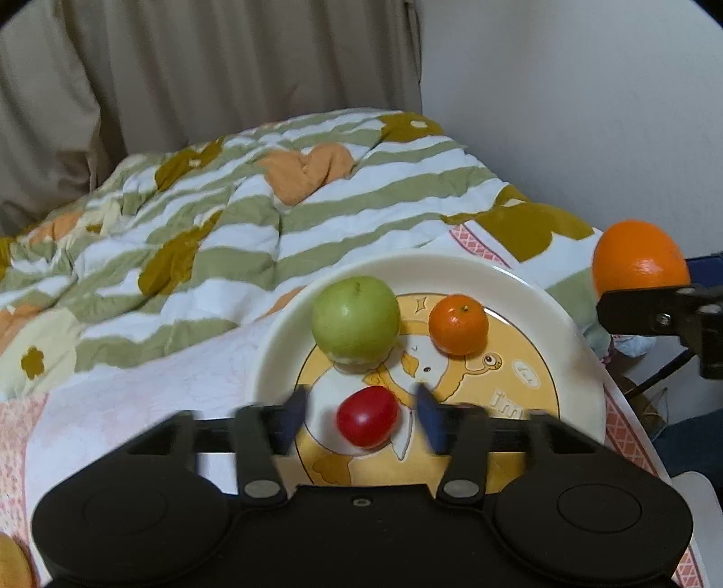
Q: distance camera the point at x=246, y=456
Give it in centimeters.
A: 7.5 cm
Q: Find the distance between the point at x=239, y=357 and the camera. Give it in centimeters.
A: 22.8 cm
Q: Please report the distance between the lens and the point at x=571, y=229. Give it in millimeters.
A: 402 mm
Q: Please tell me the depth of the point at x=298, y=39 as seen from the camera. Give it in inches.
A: 33.3 in
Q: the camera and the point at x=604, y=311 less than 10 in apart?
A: Yep
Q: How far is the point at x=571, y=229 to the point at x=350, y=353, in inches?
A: 15.7 in
